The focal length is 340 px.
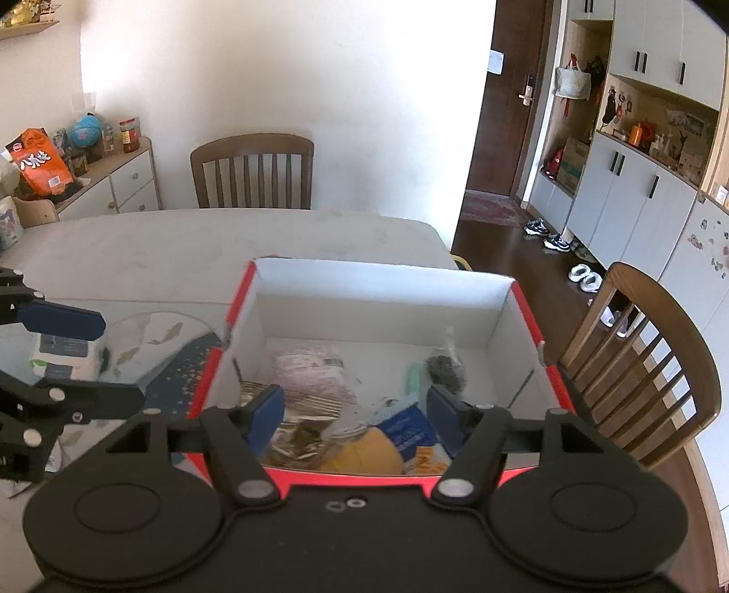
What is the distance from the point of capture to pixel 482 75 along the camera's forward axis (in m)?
0.936

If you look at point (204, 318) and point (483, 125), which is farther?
point (483, 125)

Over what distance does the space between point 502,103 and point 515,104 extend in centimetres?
13.1

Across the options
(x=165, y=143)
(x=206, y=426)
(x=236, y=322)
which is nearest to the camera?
(x=206, y=426)

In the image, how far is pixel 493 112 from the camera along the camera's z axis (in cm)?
231.6

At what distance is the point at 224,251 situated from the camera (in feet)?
1.737

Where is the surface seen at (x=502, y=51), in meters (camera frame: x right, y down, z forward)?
(1.159, -2.085, 1.932)

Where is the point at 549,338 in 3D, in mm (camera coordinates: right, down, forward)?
(965, 129, 1514)

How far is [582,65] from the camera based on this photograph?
1.703 metres

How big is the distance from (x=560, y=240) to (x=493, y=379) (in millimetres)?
2353

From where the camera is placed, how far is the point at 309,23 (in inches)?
32.23

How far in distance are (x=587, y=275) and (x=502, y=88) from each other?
5.443ft

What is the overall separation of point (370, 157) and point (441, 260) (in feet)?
2.623

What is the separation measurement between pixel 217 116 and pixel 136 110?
371 mm

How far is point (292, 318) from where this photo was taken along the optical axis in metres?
0.371

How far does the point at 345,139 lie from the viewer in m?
1.127

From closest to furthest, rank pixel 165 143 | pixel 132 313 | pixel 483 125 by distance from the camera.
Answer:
pixel 132 313, pixel 165 143, pixel 483 125

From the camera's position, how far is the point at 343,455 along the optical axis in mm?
246

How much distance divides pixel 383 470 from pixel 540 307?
1775 mm

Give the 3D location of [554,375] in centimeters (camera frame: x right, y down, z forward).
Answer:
(16.2, 5.1, 24.2)

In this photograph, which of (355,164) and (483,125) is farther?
(483,125)

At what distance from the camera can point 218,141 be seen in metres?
1.008
